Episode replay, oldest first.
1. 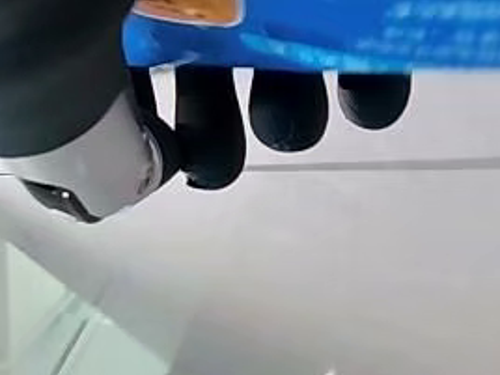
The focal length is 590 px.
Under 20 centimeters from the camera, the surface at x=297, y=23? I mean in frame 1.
Yes

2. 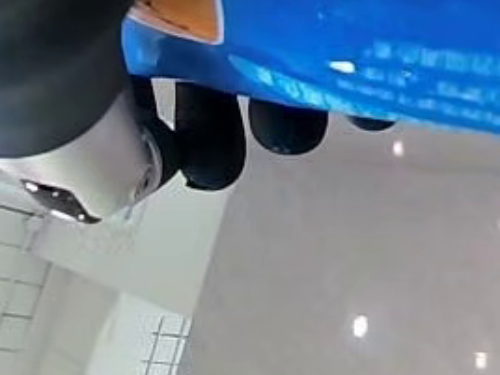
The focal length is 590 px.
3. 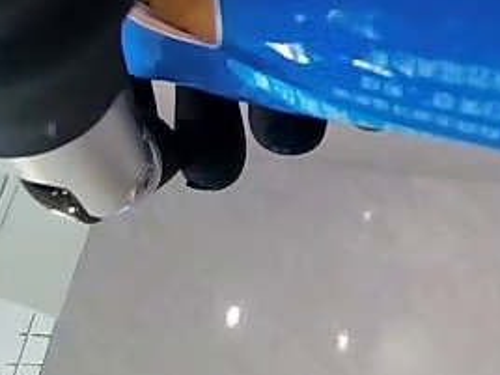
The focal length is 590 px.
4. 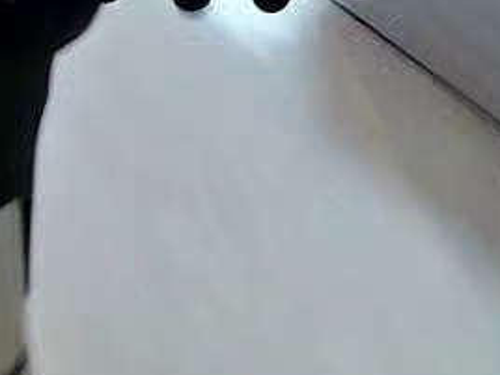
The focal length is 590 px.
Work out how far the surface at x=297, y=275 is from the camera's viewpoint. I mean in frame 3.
150.6 centimeters

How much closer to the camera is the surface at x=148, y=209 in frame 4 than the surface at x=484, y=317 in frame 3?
36.1 centimeters

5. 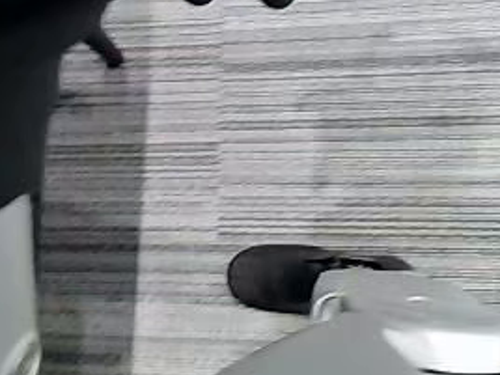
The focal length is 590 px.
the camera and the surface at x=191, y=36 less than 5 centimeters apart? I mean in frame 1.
No

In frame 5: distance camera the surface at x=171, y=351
58.9 centimeters

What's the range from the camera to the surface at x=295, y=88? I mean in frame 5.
61.1 centimeters

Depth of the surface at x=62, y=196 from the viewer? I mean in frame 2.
10.4 centimeters

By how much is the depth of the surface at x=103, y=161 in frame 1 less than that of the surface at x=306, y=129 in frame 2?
4.3 centimeters

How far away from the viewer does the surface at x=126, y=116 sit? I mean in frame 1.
10.3 centimeters

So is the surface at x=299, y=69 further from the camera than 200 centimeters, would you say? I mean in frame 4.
No

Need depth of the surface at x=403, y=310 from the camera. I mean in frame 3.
134.3 centimeters

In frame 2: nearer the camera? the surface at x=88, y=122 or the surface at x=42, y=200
The surface at x=88, y=122

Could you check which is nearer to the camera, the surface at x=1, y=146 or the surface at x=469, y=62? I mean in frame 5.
The surface at x=1, y=146

